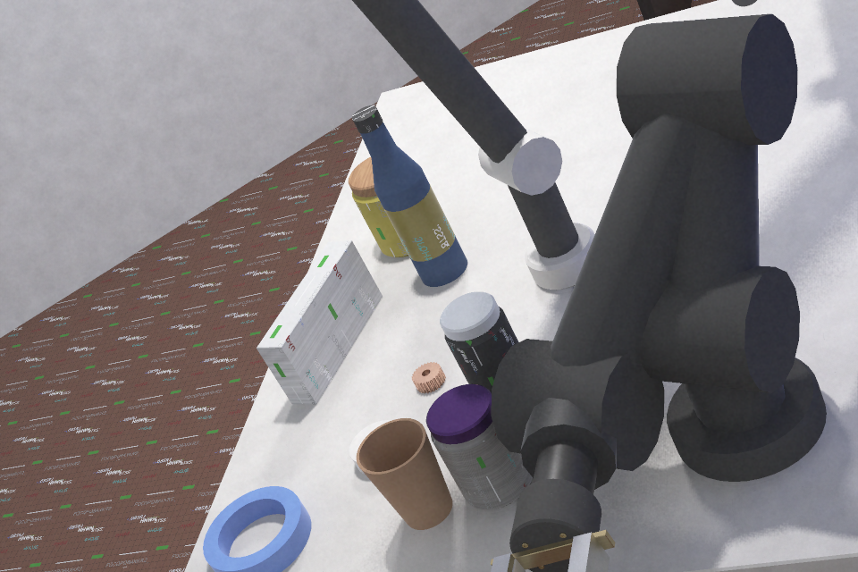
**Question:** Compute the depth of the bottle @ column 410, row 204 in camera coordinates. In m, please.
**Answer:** Approximately 1.54 m.

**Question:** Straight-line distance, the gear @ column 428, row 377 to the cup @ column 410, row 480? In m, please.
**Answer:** Approximately 0.22 m.

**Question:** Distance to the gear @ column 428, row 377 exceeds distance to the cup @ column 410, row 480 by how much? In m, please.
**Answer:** Approximately 0.20 m.

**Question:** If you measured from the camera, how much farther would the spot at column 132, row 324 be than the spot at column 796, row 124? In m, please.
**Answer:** Approximately 2.03 m.

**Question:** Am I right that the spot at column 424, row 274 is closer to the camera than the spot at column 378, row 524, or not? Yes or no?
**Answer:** No.

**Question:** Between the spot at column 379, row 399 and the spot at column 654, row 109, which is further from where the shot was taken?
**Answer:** The spot at column 379, row 399.

